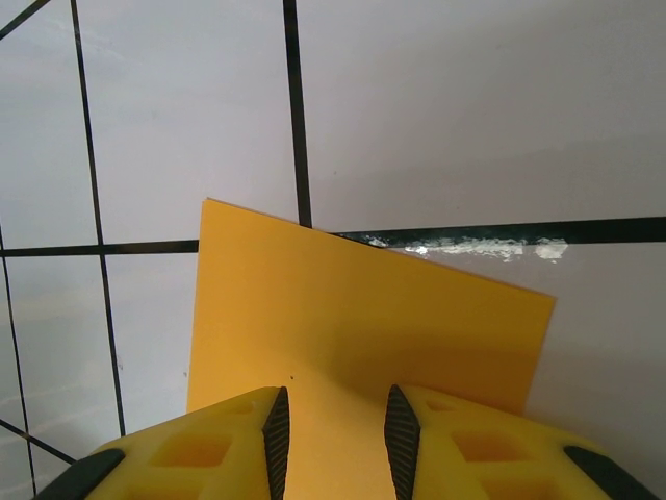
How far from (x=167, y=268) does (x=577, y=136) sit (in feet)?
0.393

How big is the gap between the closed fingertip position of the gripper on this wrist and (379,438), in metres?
0.013

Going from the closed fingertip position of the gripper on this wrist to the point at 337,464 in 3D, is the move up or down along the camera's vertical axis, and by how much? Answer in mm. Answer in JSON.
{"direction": "down", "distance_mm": 19}

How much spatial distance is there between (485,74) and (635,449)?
0.232 ft

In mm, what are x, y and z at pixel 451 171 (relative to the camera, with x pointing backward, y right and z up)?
(-81, 23, 16)

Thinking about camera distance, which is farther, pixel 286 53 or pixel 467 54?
pixel 286 53

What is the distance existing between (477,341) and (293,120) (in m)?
0.066

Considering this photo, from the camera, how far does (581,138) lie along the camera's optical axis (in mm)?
69

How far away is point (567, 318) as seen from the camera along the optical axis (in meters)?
0.073

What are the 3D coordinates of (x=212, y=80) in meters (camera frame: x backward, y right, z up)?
(-0.115, -0.034, 0.049)

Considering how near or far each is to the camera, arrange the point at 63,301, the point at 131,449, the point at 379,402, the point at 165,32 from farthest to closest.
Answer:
1. the point at 63,301
2. the point at 165,32
3. the point at 379,402
4. the point at 131,449

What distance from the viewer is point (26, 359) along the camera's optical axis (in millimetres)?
211

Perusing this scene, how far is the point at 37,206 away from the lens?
0.184 meters

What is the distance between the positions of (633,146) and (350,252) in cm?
5.6

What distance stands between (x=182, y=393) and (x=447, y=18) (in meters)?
0.132

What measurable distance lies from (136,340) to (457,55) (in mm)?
139

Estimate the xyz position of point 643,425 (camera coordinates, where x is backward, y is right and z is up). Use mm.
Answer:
(-68, 52, -29)

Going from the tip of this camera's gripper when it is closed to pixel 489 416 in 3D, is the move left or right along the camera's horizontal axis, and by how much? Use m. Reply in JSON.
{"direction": "right", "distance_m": 0.026}

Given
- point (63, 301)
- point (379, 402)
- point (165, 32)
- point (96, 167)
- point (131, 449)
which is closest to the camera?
point (131, 449)

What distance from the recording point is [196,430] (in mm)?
71

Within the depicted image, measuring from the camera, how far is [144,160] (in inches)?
5.36

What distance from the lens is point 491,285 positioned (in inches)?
3.12

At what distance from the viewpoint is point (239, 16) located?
10.7cm

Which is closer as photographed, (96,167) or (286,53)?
(286,53)

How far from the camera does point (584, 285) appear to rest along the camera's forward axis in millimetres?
71

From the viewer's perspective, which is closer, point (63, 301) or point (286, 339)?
point (286, 339)

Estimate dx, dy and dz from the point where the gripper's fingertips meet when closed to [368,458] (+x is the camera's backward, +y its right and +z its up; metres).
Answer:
(-0.006, 0.007, -0.015)
